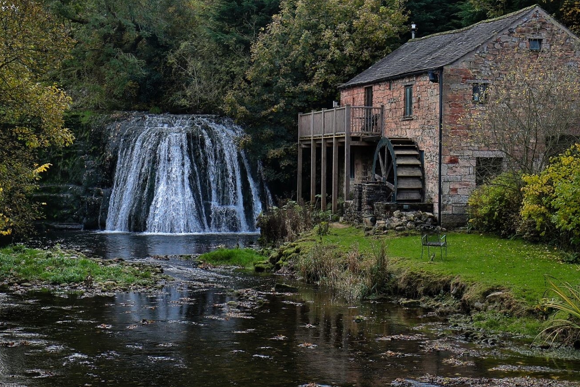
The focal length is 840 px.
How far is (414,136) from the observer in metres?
28.0

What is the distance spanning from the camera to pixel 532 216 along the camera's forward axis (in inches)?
815

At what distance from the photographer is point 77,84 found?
44282mm

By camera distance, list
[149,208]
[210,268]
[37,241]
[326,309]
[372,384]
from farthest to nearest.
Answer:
[149,208]
[37,241]
[210,268]
[326,309]
[372,384]

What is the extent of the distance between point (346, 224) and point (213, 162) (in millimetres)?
10559

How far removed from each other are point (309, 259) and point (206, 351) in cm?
877

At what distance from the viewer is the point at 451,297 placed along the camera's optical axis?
16.9 meters

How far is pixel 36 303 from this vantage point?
1763 cm

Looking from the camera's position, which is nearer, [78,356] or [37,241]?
[78,356]

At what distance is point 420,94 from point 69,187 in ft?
57.3

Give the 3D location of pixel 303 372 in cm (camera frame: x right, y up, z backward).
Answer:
(20, -249, -1184)

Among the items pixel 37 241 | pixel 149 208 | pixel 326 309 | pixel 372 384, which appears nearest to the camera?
pixel 372 384

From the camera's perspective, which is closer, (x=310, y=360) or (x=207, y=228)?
(x=310, y=360)

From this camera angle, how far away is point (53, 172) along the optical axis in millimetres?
38310

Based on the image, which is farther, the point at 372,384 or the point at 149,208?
the point at 149,208

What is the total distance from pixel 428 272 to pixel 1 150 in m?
9.33

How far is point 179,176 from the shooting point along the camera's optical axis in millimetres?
35266

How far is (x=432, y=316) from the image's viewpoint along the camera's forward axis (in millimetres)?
16123

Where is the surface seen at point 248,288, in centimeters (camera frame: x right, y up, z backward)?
(-97, -223, -1994)

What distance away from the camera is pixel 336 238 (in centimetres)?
2425

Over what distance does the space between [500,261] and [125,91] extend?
3029 centimetres

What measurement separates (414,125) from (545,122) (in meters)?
5.16

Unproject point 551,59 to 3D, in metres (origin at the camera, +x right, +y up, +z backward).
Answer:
(8.31, 4.26, -26.23)
